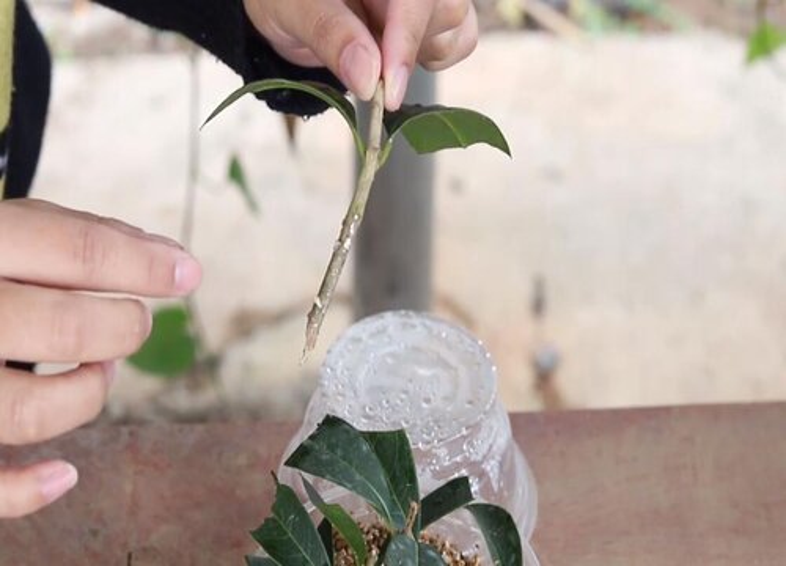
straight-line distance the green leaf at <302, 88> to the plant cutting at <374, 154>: 4 cm
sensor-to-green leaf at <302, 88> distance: 61 cm
